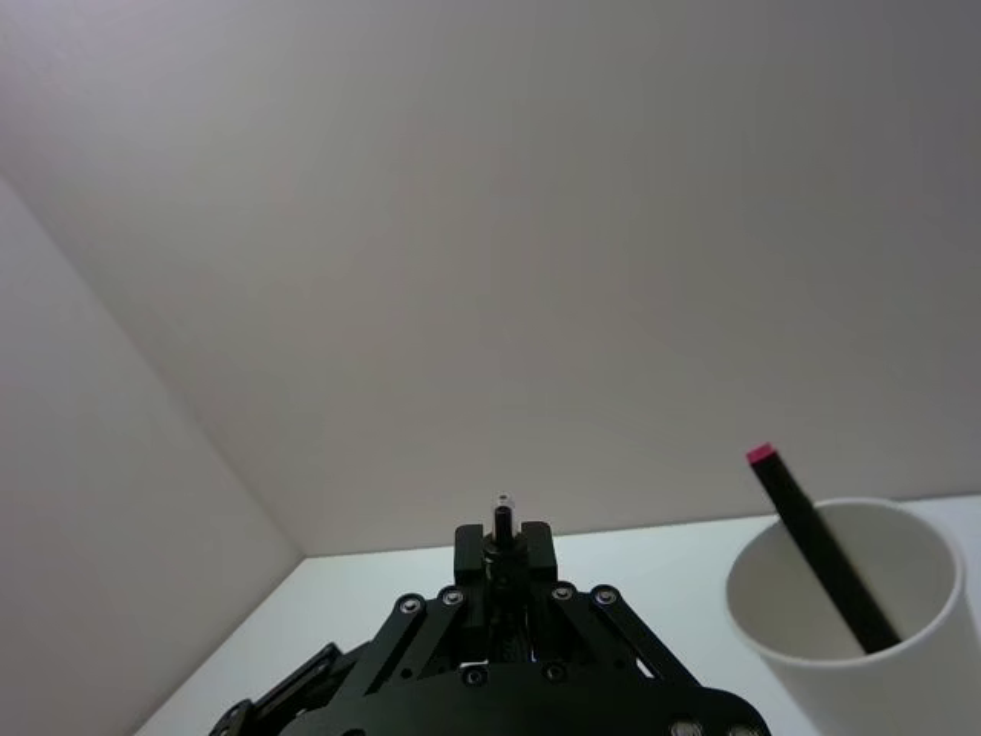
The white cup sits 7.7 in from the camera.
